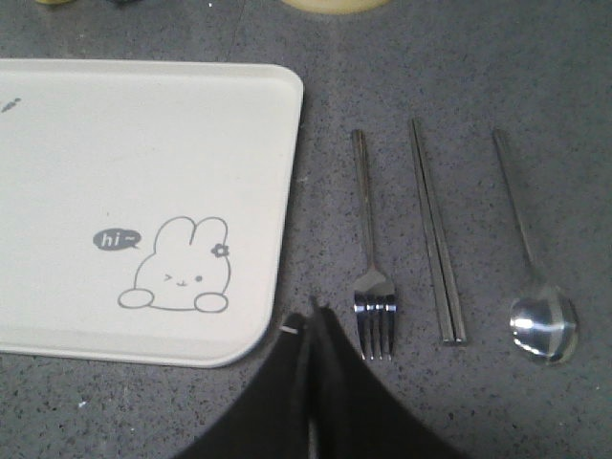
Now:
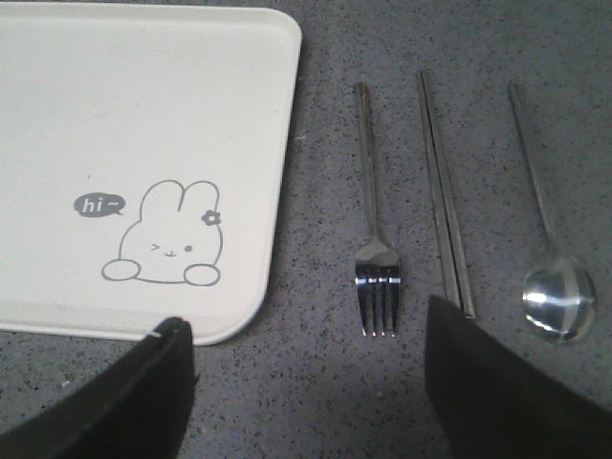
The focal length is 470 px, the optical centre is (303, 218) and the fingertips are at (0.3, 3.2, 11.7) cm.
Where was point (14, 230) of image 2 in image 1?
[37, 263]
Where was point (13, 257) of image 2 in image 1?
[36, 287]
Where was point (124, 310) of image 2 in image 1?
[138, 335]
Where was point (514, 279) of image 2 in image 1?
[502, 306]
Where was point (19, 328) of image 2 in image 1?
[41, 352]
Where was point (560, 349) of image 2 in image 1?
[547, 370]
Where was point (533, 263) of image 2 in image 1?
[519, 291]
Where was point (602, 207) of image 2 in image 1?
[583, 239]
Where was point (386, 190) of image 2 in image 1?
[382, 225]
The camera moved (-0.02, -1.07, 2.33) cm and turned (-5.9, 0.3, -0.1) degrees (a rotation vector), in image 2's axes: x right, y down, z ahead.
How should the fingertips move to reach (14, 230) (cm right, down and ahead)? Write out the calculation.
Same point in image 1: (37, 263)
Lens distortion: small
Without the rotation = (37, 263) rotated by (5.9, -0.3, 0.1) degrees = (35, 214)
Parallax in x = 35 − 14 = 21 px
Pixels from centre = 35 − 303 = -268 px
Depth = (focal length × move right − pixels from centre × move ahead) ÷ parallax = (470 × (-0.02) − (-268) × 2.33) ÷ 21 = (-9.4 − (-624.44)) ÷ 21 = 615.04 ÷ 21 = 29.3 cm
Right of the camera ≈ -17.8 cm
Down from the camera ≈ 0.8 cm
From the fingertips = (right, down, depth) − fingertips = (-17.8, 0.8, 29.3) − (0.3, 3.2, 11.7) = (-18.1, -2.4, 17.6) cm
If I closed now, would that point be between the fingertips? no
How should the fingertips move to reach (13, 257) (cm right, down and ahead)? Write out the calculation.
Same point in image 1: (36, 287)
Lens distortion: small
Without the rotation = (36, 287) rotated by (5.9, -0.3, 0.1) degrees = (35, 238)
Parallax in x = 35 − 13 = 22 px
Pixels from centre = 35 − 303 = -268 px
Depth = (focal length × move right − pixels from centre × move ahead) ÷ parallax = (470 × (-0.02) − (-268) × 2.33) ÷ 22 = (-9.4 − (-624.44)) ÷ 22 = 615.04 ÷ 22 = 28.0 cm
Right of the camera ≈ -17.0 cm
Down from the camera ≈ 2.3 cm
From the fingertips = (right, down, depth) − fingertips = (-17.0, 2.3, 28.0) − (0.3, 3.2, 11.7) = (-17.3, -0.9, 16.3) cm
If I closed now, would that point be between the fingertips? no
